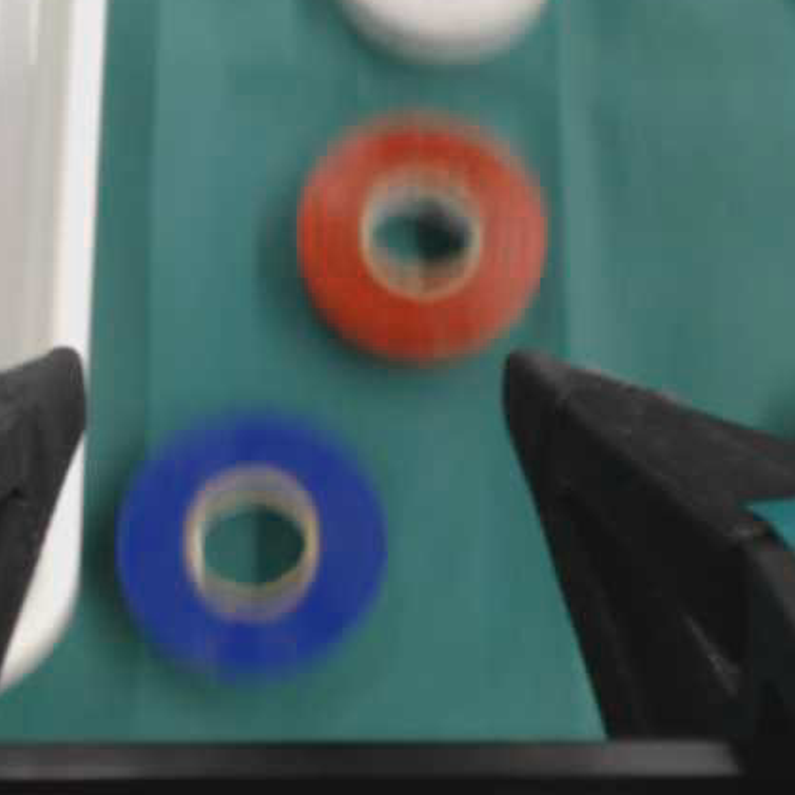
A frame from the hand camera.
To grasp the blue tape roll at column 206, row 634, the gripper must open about 73 mm.
